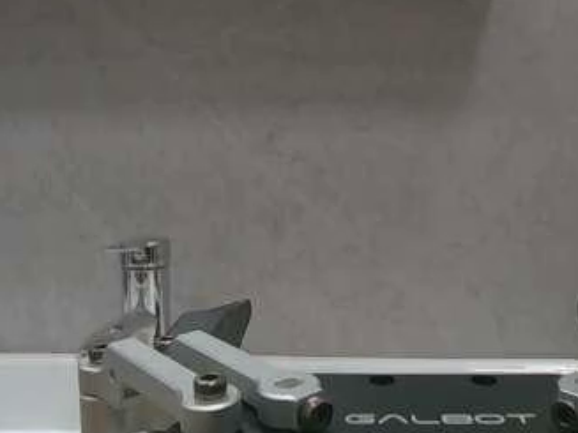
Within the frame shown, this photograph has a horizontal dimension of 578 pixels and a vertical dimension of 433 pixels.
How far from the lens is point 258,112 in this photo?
69.5 centimetres

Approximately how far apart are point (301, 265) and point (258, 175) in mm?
99

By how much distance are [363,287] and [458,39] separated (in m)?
0.264

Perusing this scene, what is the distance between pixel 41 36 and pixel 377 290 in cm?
42.6

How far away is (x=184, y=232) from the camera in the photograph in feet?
2.334

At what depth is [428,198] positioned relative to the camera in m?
0.675

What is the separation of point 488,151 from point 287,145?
0.657ft

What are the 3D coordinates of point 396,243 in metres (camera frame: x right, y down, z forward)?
(0.107, 0.026, 0.681)

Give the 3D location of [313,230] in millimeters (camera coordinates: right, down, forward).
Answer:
(26, 13, 693)

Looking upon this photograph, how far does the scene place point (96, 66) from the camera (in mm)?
717

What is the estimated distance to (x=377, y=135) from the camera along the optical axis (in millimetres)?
679

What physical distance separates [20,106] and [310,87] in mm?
294

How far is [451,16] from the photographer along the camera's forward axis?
664 millimetres

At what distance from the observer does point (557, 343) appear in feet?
2.174

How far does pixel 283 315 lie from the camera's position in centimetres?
70.1

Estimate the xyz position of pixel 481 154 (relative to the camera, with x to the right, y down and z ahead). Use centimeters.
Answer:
(19.0, -6.1, 66.5)

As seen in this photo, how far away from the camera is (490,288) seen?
2.199 feet

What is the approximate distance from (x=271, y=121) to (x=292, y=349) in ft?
0.744
